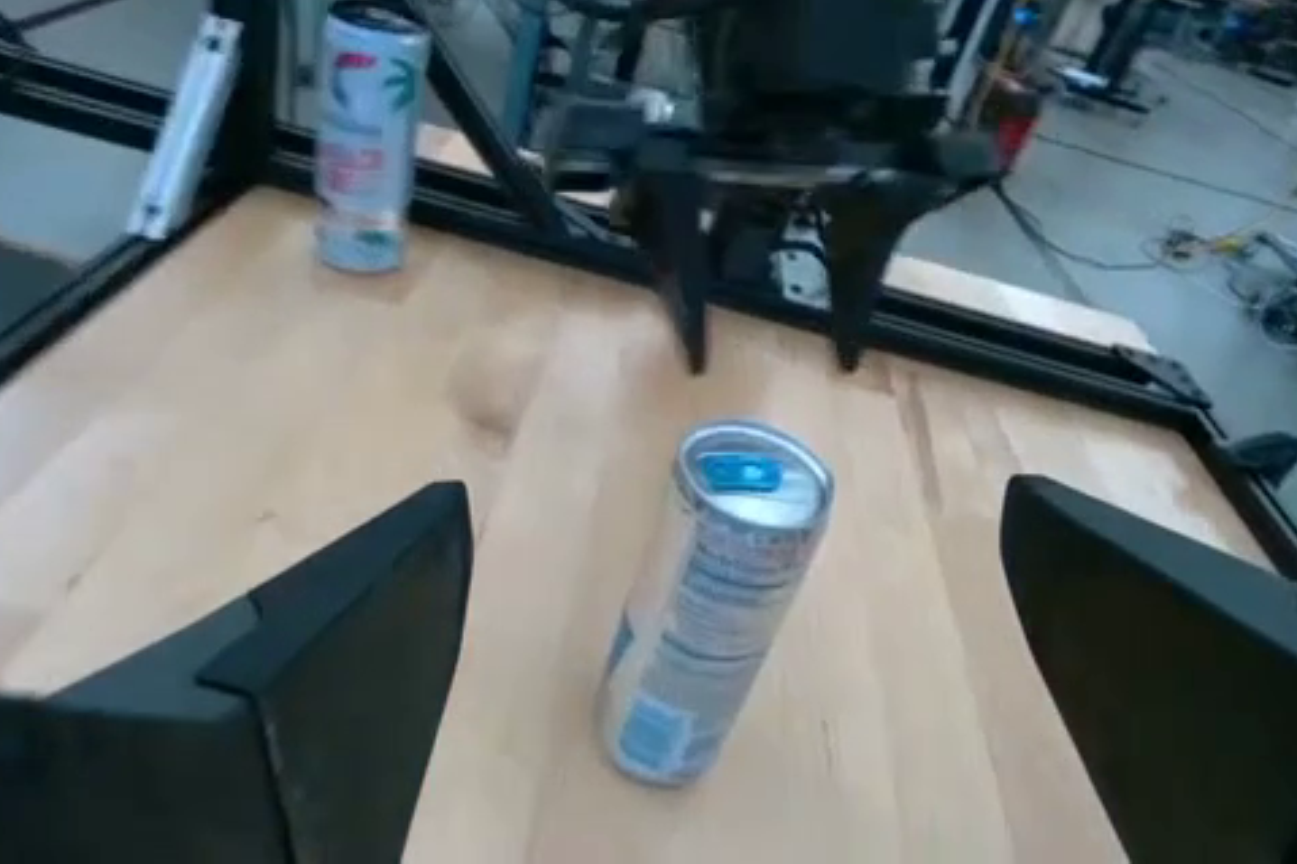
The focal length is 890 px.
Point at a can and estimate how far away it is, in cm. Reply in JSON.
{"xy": [372, 41], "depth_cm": 47.3}
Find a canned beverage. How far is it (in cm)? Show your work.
Pixel: (751, 497)
Edge pixels: (637, 580), (775, 627)
Size in pixels = sqrt((775 - 637)**2 + (627 - 580)**2) = 146 px
True size ~ 4.6 cm
Distance = focal length * true size / size in pixels = 890 * 4.6 / 146 = 28.0 cm
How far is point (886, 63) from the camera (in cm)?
29.8
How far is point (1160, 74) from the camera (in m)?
5.10
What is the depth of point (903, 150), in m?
0.36
